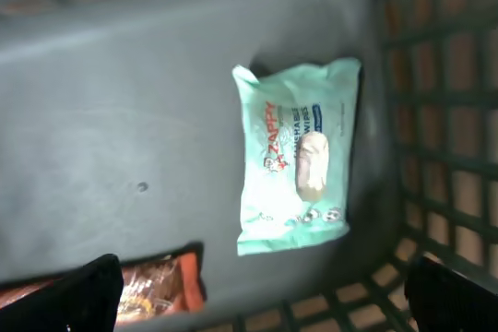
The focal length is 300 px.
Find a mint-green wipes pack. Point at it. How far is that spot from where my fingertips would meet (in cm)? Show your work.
Where the fingertips would meet: at (259, 272), depth ≈ 9.5 cm
Mint-green wipes pack: at (294, 151), depth ≈ 19.2 cm
Ahead = object depth − fingertip depth = 19.2 − 9.5 = 9.7 cm
Right of the fingertips ≈ 2.2 cm
Down from the fingertips ≈ -4.3 cm
Straight-line distance = √(ahead² + right² + down²) = √(9.7² + 2.2² + (-4.3)²) = 10.8 cm
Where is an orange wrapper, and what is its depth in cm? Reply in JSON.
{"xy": [154, 282], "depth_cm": 20.6}
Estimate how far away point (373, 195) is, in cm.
22.7
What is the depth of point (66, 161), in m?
0.196
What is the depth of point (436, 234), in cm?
19.7
